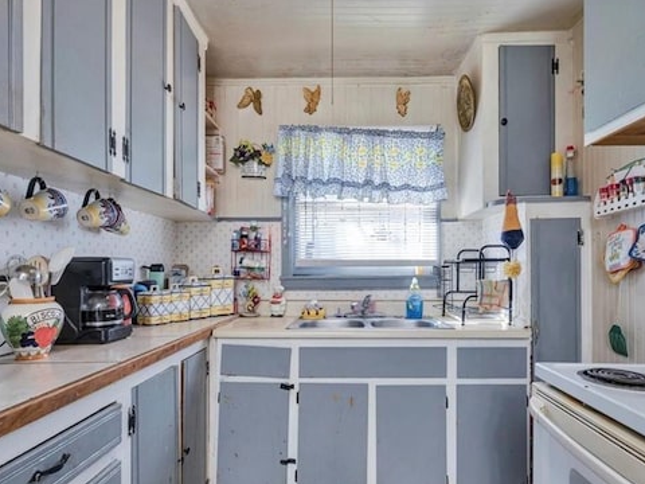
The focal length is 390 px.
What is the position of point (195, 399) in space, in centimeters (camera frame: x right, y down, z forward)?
(-57, 71, 172)

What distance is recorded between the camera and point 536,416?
110 centimetres

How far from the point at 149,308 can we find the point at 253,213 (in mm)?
1028

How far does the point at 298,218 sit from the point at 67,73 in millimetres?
1632

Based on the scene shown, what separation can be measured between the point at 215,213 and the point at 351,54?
4.47ft

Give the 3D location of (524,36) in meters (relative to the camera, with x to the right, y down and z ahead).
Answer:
(1.16, -1.17, 2.22)

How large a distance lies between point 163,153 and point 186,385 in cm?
105

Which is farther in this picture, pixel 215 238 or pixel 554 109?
pixel 215 238

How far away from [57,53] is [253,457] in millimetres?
1800

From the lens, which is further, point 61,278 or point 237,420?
point 237,420

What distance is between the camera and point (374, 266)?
2.63 m

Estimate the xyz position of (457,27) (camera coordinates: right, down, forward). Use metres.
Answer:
(0.76, -1.19, 2.18)

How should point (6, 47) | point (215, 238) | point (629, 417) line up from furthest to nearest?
point (215, 238)
point (6, 47)
point (629, 417)

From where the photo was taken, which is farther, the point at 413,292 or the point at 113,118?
the point at 413,292

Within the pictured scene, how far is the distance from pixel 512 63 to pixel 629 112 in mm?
1125

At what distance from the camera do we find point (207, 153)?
2644 millimetres

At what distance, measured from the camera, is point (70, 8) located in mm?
1226

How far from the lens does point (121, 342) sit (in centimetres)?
148

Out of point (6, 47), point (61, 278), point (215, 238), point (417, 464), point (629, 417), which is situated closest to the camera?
point (629, 417)

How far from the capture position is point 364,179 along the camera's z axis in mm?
2621

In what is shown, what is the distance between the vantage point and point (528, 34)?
7.27ft

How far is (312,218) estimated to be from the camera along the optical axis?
2.68 meters

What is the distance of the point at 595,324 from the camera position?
1908 mm
